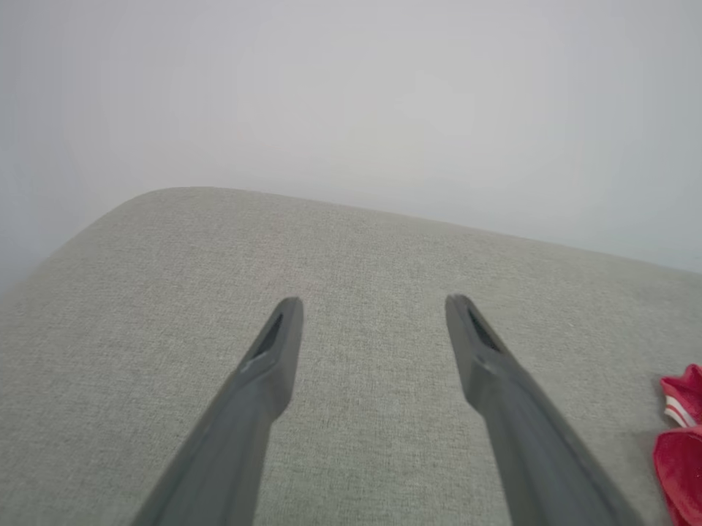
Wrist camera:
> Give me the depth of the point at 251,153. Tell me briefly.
The point at 251,153 is at a depth of 569 mm.
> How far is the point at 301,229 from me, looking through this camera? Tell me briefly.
From the lens, the point at 301,229 is about 377 mm away.
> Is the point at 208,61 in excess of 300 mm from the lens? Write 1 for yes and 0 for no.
1
